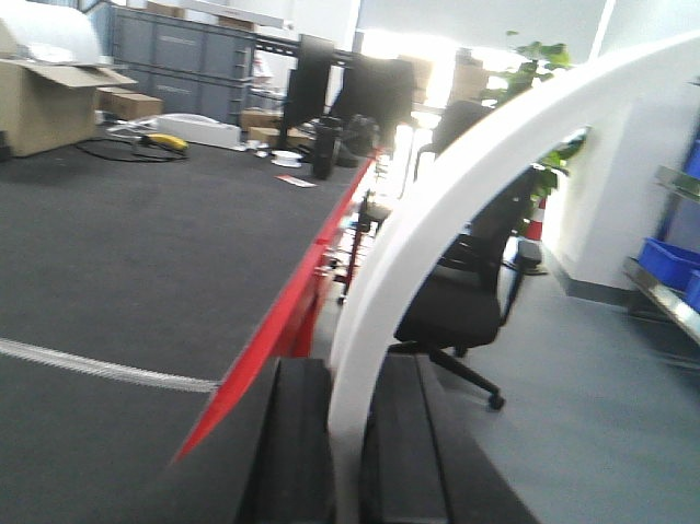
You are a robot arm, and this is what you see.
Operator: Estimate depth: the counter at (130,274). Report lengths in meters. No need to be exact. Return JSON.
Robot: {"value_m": 0.94}
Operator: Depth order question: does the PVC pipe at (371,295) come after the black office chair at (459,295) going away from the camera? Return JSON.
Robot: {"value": false}
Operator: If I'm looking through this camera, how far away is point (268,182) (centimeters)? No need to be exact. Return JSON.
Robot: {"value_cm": 164}
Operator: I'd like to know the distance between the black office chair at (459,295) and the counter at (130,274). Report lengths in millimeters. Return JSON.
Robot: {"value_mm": 1274}
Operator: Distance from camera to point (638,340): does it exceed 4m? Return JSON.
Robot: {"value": false}
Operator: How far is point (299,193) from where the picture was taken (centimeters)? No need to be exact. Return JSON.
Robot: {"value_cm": 157}
